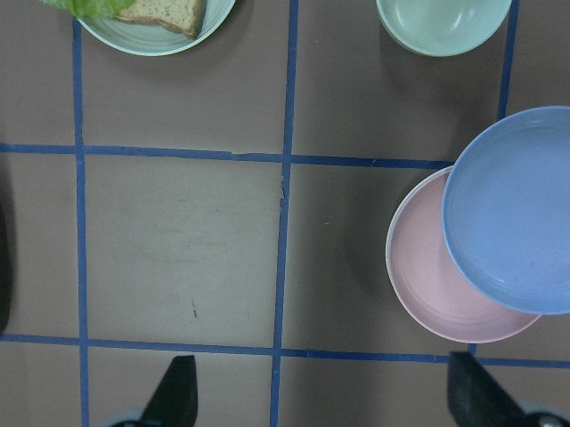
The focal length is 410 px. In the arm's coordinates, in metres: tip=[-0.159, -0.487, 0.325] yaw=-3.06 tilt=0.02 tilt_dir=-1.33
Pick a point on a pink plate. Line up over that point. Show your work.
Pink plate: at (438, 297)
Spot straight below the gripper: (300, 235)
Gap right in the picture ~ 0.163 m
Gap up in the picture ~ -0.077 m
Picture right, in the arm's axes = (cos(yaw), sin(yaw)) = (cos(-3.06), sin(-3.06)) = (-0.997, -0.082)
Picture up, in the arm's axes = (-sin(yaw), cos(yaw)) = (0.082, -0.997)
Move = gap right * picture right + gap up * picture up = 0.163 * (-0.997, -0.082) + (-0.077) * (0.082, -0.997) = (-0.169, 0.063) m
Target = tip + move = (-0.159, -0.487) + (-0.169, 0.063) = (-0.328, -0.424) m
Length of the move = sqrt((-0.169)**2 + 0.063**2) = 0.180 m
Lined up before moving (within 0.02 m)? 0.180 >= 0.02, so no
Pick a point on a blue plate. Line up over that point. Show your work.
Blue plate: at (505, 208)
Spot straight below the gripper: (300, 235)
Gap right in the picture ~ 0.230 m
Gap up in the picture ~ 0.030 m
Picture right, in the arm's axes = (cos(yaw), sin(yaw)) = (cos(-3.06), sin(-3.06)) = (-0.997, -0.082)
Picture up, in the arm's axes = (-sin(yaw), cos(yaw)) = (0.082, -0.997)
Move = gap right * picture right + gap up * picture up = 0.230 * (-0.997, -0.082) + 0.030 * (0.082, -0.997) = (-0.227, -0.049) m
Target = tip + move = (-0.159, -0.487) + (-0.227, -0.049) = (-0.386, -0.536) m
Length of the move = sqrt((-0.227)**2 + (-0.049)**2) = 0.232 m
Lined up before moving (within 0.02 m)? 0.232 >= 0.02, so no
